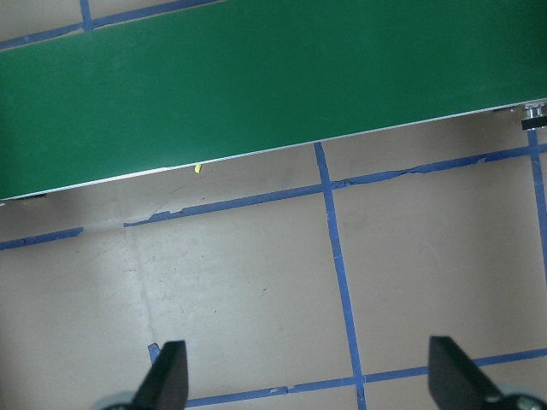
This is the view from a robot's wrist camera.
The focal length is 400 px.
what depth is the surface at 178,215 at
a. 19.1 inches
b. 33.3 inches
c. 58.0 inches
a
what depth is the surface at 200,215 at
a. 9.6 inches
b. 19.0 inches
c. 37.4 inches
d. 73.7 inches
b
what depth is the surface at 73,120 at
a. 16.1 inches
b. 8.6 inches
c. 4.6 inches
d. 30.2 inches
a
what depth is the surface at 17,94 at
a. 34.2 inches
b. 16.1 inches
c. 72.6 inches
b
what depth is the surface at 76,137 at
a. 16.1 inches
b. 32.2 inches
a
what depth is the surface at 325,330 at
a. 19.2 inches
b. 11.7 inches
a
